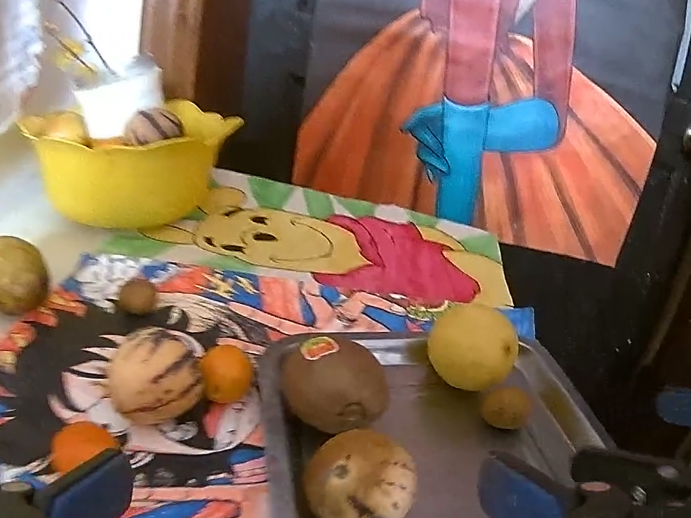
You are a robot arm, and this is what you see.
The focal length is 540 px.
Q1. Moving sideways at a steady speed, the striped melon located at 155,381 would exit the picture quickest by heading which way, right or left?
A1. left

Q2. Is it untrue that the striped melon is not left of the large round brown fruit located at 335,387?
A2. yes

